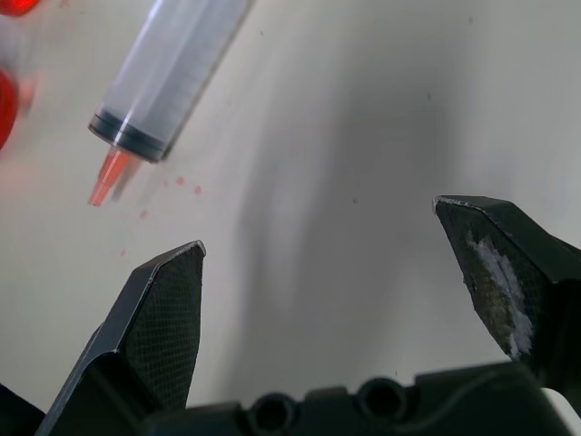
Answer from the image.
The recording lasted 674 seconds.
1. What's the depth to the syringe at (162,88)? A rough figure will do.
19 cm.
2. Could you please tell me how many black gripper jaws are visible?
There are two black gripper jaws visible.
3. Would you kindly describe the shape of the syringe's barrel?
The syringe's barrel is cylindrical.
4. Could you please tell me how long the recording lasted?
674 seconds
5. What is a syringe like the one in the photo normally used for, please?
It is normally used for drawing up and dispensing liquids.
6. Range to the spot at pixel (442,50)? A rough figure will do.
15 cm or so.
